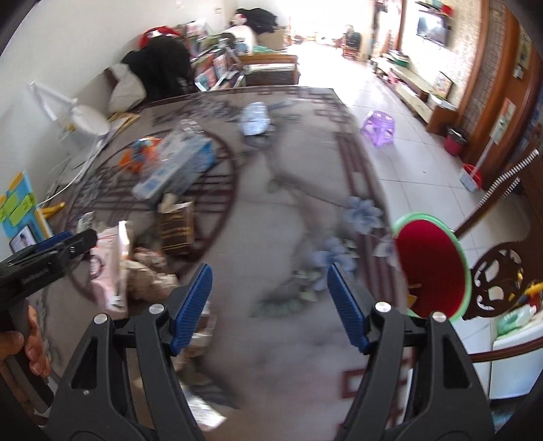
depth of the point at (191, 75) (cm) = 77.9
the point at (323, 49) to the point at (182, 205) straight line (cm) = 547.5
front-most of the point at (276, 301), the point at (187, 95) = point at (276, 301)
